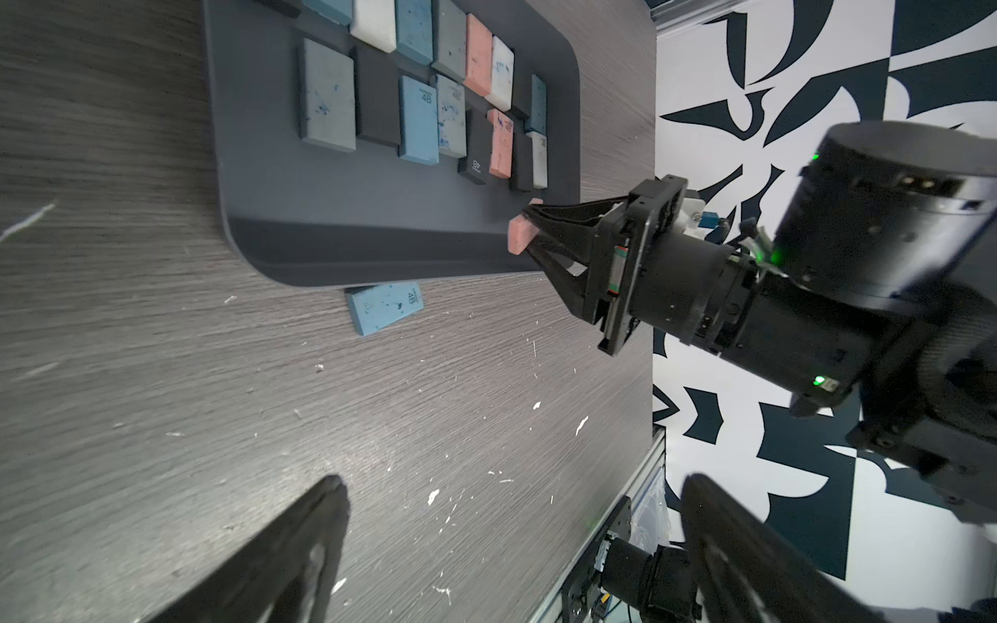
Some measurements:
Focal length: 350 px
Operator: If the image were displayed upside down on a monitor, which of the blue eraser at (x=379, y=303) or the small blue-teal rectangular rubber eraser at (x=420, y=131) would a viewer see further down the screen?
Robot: the small blue-teal rectangular rubber eraser
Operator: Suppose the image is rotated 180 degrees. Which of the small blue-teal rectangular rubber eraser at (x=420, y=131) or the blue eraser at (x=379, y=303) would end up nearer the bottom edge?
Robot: the small blue-teal rectangular rubber eraser
